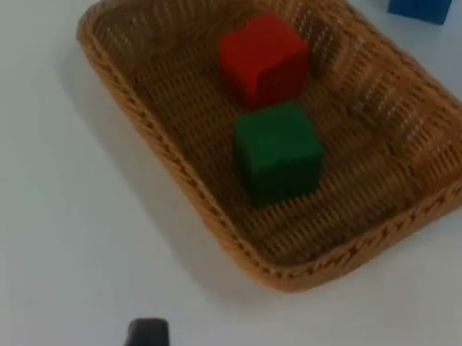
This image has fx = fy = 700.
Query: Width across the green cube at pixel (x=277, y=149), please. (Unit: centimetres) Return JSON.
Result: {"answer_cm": 6.3}
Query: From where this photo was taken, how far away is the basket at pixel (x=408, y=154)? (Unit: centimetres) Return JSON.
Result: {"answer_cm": 51.8}
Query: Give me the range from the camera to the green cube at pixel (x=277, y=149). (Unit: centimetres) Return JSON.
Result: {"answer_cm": 47.9}
